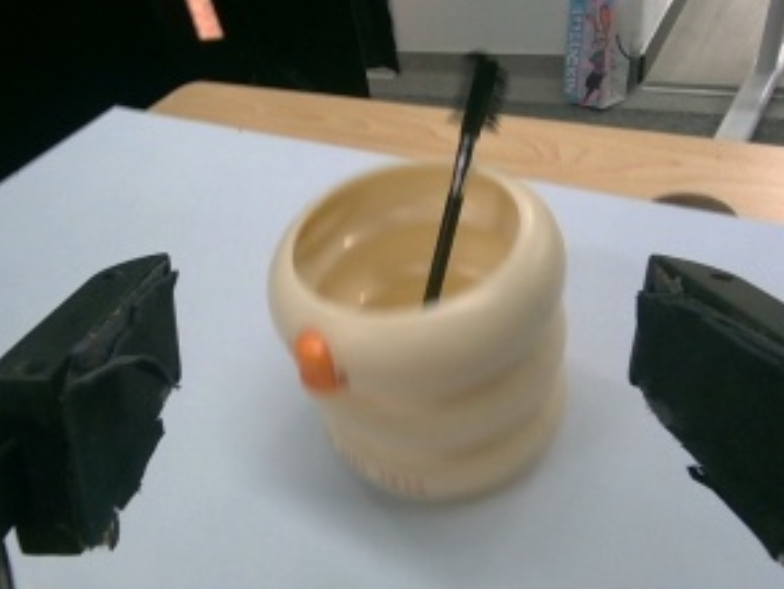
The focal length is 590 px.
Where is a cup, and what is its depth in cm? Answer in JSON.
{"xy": [432, 378], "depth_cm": 17.7}
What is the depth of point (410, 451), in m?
0.207
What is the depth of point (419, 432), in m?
0.197
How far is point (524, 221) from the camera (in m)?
0.196
